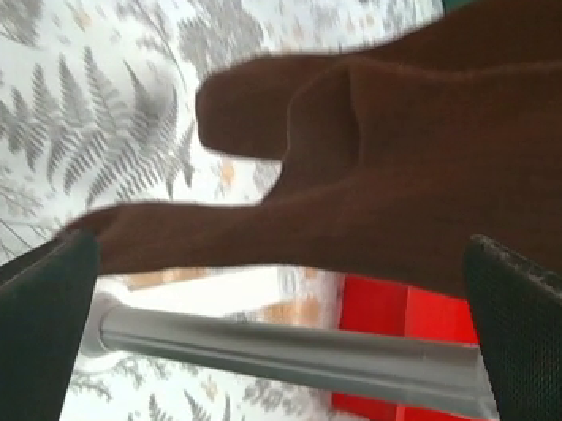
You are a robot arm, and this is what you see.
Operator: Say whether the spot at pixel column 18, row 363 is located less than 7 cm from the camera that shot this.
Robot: No.
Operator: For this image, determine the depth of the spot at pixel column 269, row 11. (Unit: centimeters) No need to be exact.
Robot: 52 cm.
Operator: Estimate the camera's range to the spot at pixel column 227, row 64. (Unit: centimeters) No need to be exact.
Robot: 48 cm.
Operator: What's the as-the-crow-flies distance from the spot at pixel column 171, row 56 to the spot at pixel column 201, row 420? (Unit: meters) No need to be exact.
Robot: 0.26 m.
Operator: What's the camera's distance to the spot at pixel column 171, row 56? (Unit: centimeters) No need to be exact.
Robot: 44 cm.
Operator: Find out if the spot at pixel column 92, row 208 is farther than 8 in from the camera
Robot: Yes.
